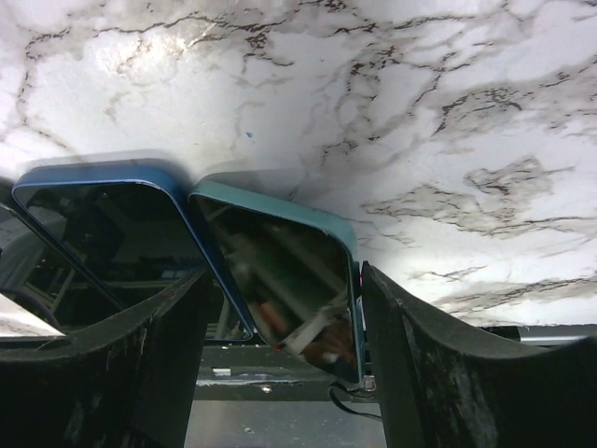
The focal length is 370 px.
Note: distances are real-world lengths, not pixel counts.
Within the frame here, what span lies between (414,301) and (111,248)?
138mm

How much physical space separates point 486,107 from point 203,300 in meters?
0.118

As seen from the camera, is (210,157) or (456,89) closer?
(456,89)

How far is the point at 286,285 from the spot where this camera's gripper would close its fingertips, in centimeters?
2.6

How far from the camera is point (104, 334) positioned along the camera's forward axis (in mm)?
81

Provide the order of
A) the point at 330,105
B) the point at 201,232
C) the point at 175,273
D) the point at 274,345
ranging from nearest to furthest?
the point at 330,105 < the point at 201,232 < the point at 175,273 < the point at 274,345

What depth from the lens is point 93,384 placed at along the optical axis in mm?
65

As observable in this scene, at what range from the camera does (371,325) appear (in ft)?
0.421

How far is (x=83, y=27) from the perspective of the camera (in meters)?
0.105

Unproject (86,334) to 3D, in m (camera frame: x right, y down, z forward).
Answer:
(-0.049, 0.025, 0.083)

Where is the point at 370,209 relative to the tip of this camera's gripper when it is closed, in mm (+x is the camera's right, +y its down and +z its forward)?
(35, -27, 5)

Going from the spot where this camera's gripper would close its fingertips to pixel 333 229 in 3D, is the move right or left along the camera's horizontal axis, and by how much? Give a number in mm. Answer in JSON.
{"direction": "right", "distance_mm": 19}

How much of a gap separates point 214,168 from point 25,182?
76 mm

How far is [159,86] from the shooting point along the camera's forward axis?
0.385 ft

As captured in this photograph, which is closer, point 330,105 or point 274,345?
point 330,105

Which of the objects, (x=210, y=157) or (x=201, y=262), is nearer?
(x=210, y=157)

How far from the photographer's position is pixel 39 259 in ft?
0.597

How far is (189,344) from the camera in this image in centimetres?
12.0

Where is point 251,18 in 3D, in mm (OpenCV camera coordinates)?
(-14, -57, 100)

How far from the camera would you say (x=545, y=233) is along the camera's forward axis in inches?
6.23

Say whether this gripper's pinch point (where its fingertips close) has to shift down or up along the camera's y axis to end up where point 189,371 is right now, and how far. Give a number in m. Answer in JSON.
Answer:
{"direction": "down", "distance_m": 0.028}

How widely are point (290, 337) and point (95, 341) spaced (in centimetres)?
14.0

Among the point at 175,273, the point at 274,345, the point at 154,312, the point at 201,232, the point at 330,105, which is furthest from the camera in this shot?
the point at 274,345

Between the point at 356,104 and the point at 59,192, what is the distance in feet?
0.396

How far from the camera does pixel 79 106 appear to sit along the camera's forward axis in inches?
4.92

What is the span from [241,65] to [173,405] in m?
0.102

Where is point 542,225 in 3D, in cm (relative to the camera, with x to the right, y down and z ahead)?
(10.3, 0.0, 15.4)
